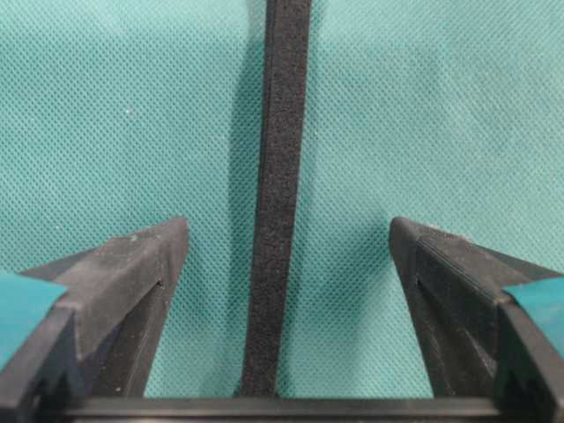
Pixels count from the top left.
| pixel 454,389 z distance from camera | 12.0cm. |
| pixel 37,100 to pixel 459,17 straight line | 11.9cm. |
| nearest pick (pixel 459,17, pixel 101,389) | Pixel 101,389. |
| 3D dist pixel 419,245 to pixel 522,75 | 6.4cm. |
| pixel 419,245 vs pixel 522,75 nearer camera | Pixel 419,245. |
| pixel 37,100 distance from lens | 15.3cm. |
